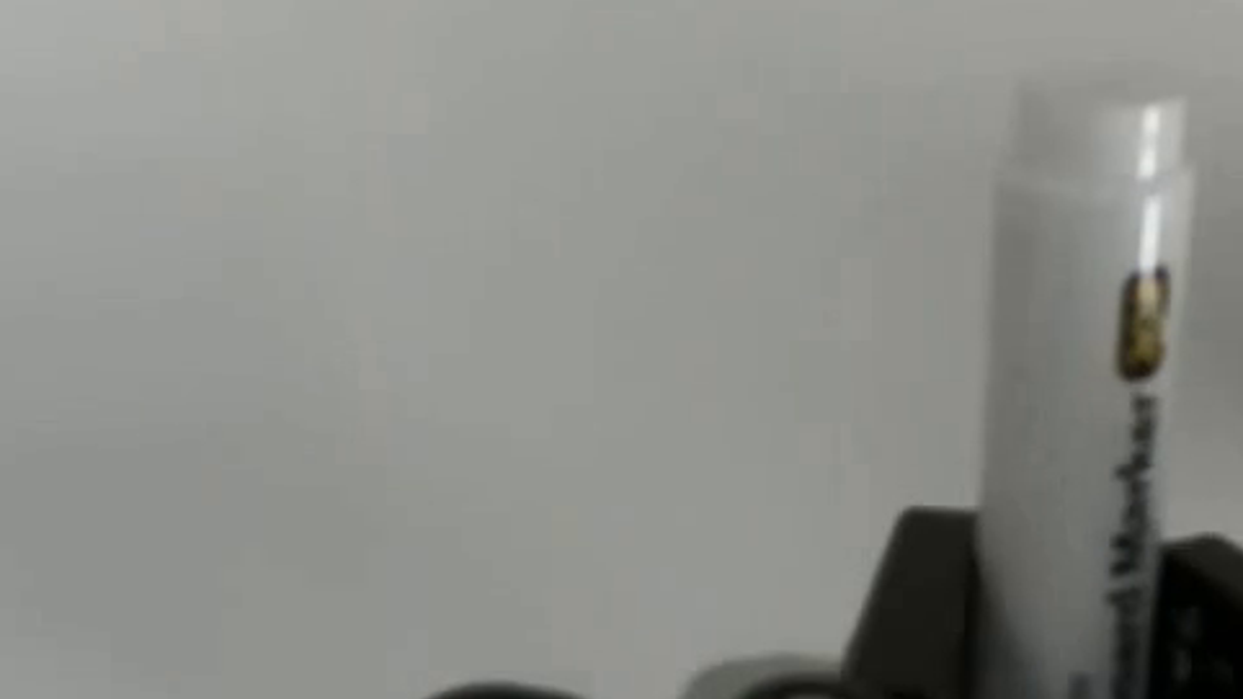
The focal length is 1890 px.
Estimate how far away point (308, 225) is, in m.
0.294
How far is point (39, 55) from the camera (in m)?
0.296
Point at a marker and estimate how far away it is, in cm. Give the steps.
Pixel: (1089, 212)
Edges: (979, 530), (1159, 545)
Size in pixels = √((1159 − 979)² + (545 − 530)²) = 181 px
Real size ≈ 1.4 cm
Distance from the camera = focal length × real size ÷ size in pixels = 1890 × 1.4 ÷ 181 = 14.6 cm
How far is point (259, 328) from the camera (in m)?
0.297
